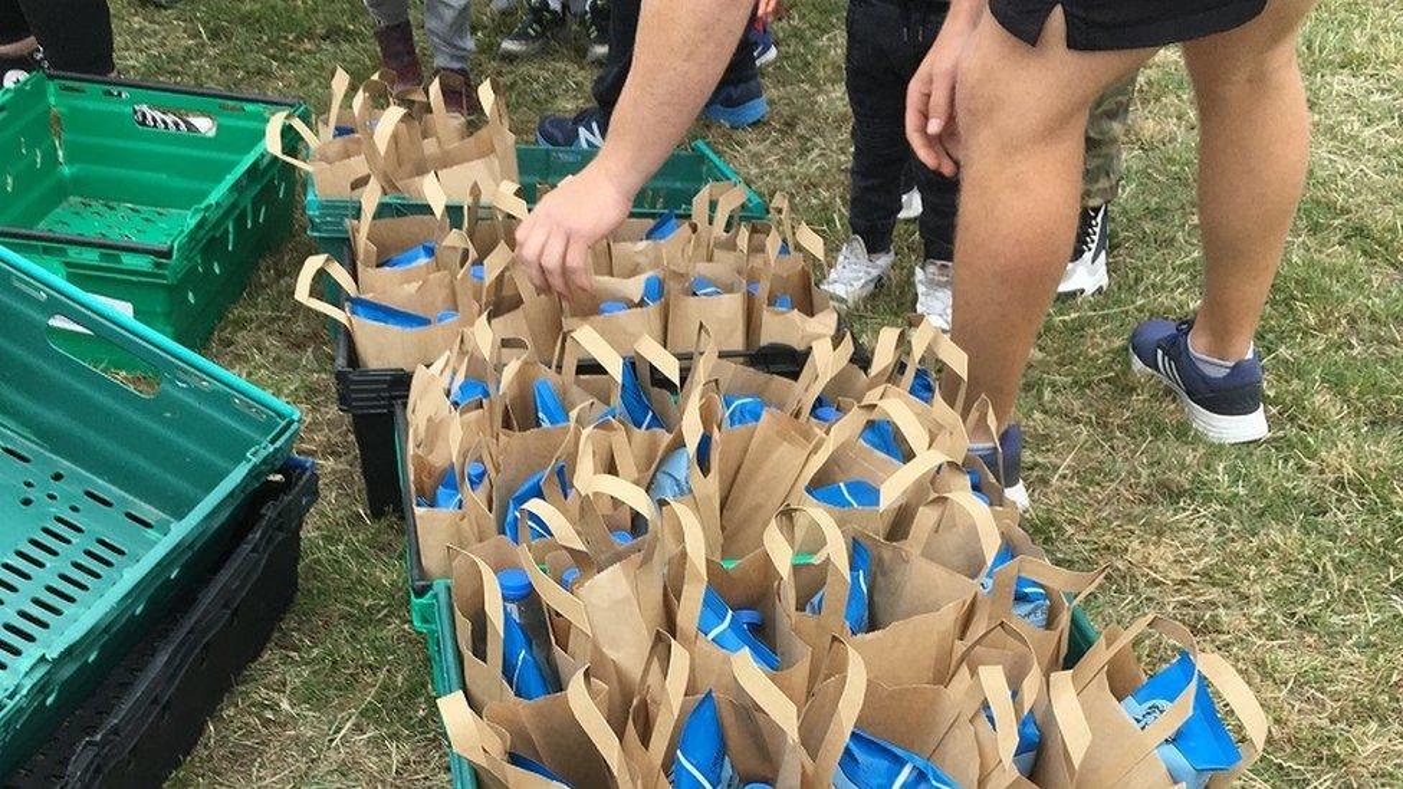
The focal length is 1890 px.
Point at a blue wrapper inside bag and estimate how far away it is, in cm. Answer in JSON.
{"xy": [1196, 732], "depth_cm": 174.5}
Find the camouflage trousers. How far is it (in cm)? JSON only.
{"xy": [1107, 144], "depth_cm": 273.2}
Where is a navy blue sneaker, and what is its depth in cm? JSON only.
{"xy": [1199, 390], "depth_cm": 251.3}
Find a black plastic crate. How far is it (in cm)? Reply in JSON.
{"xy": [394, 393], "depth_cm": 218.4}
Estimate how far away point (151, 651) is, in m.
1.985
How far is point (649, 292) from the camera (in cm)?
228.1
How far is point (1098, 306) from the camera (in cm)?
280.2
